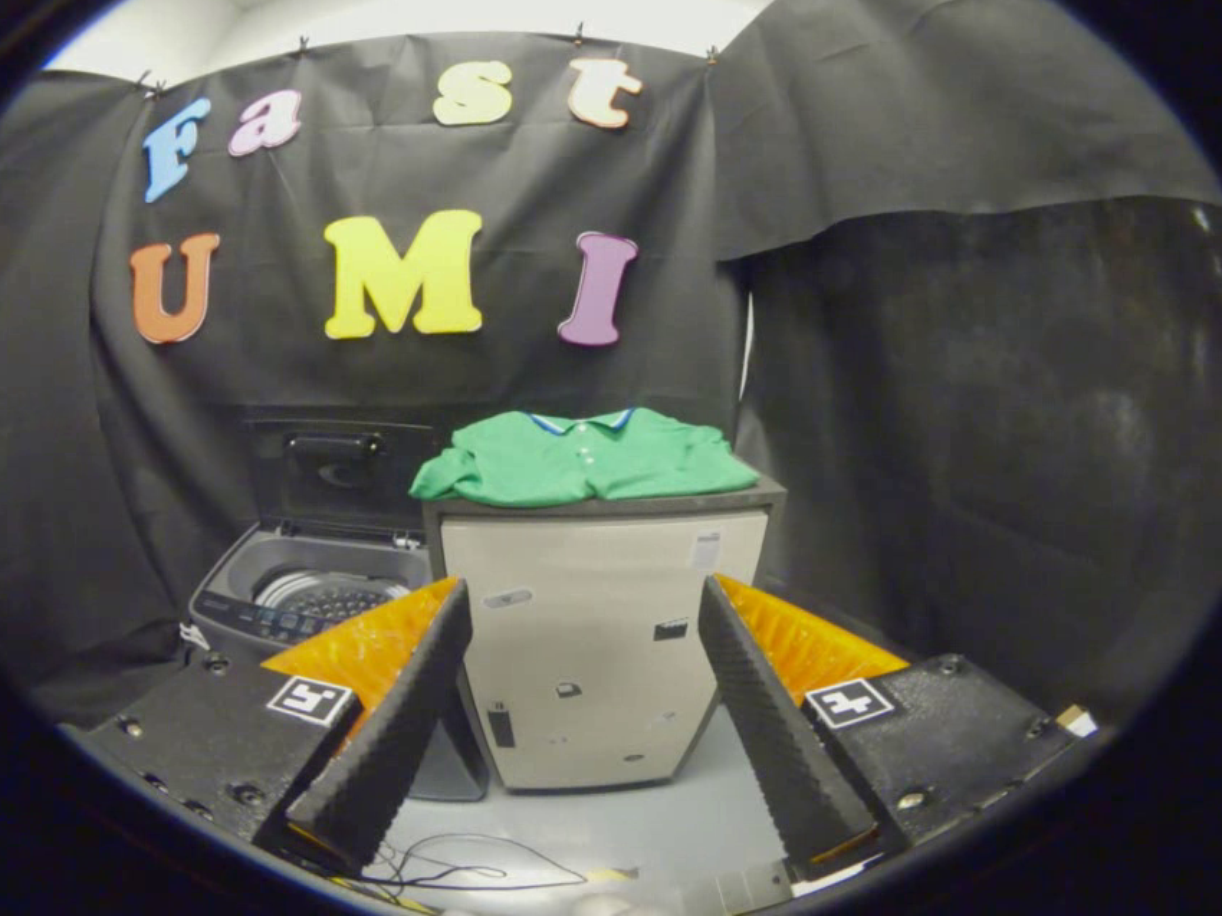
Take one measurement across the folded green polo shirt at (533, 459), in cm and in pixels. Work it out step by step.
Real size ≈ 35.9 cm
Edges: (423, 463), (732, 453)
Size in pixels = √((732 - 423)² + (463 - 453)²) = 309 px
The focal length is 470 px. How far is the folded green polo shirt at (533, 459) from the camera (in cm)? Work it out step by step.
Depth = focal length · real size / size in pixels = 470 · 35.9 / 309 = 54.6 cm
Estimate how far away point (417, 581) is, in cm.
71.7
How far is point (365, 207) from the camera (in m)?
0.872
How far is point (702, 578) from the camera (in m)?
0.491
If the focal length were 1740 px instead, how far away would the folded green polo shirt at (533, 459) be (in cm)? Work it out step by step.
Depth = focal length · real size / size in pixels = 1740 · 35.9 / 309 = 202.2 cm
